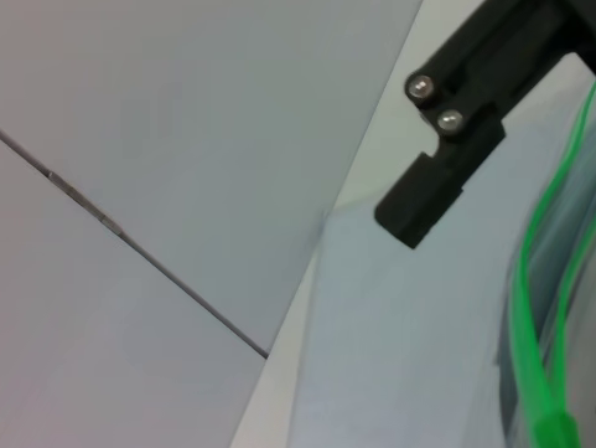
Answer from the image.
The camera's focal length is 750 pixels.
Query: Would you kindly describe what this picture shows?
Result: The picture shows a tilted view of pale grey flat surfaces with a dark seam on the left, a black gripper part reaching in from the upper right, and bright green strips along the right edge.
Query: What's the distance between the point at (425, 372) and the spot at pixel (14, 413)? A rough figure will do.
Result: ~19 cm
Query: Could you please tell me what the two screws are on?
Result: The two screws are on the black gripper part.
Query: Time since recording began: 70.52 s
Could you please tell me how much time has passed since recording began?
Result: 70.52 s have passed since recording began.
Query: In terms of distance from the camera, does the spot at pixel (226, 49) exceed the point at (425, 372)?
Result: yes
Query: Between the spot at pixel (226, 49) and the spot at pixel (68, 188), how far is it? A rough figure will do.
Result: ~14 cm
